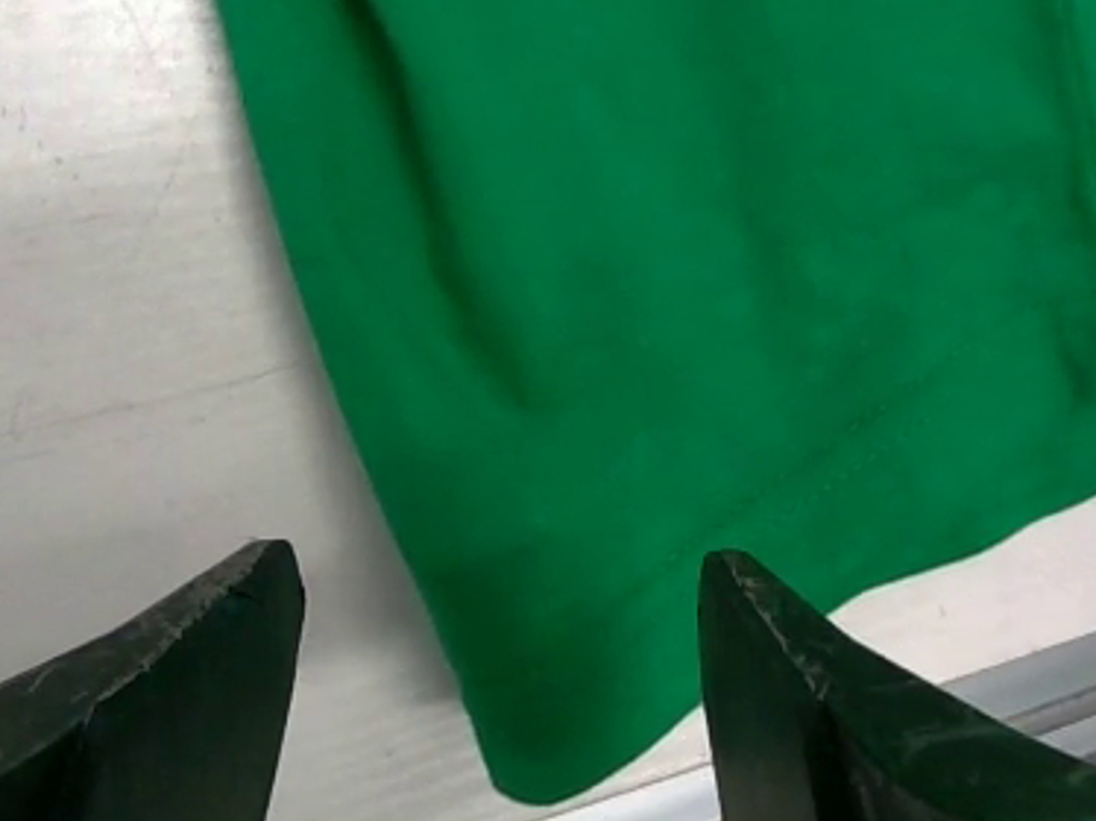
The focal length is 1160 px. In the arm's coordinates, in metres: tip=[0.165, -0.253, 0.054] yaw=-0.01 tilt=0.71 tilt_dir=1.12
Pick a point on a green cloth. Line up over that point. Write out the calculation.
Green cloth: pixel (807, 142)
Spot straight below the gripper: (428, 501)
Offset right in the picture ≈ 0.063 m
Offset up in the picture ≈ 0.055 m
Picture right, in the arm's axes = (cos(yaw), sin(yaw)) = (cos(-0.01), sin(-0.01)) = (1.000, -0.010)
Picture up, in the arm's axes = (-sin(yaw), cos(yaw)) = (0.010, 1.000)
Move = offset right × picture right + offset up × picture up = 0.063 × (1.000, -0.010) + 0.055 × (0.010, 1.000) = (0.064, 0.054) m
New position = tip + move = (0.165, -0.253) + (0.064, 0.054) = (0.229, -0.199) m
Length of the move = √(0.064² + 0.054²) = 0.084 m
Lined up already (within 0.02 m)? 0.084 ≥ 0.02, so no
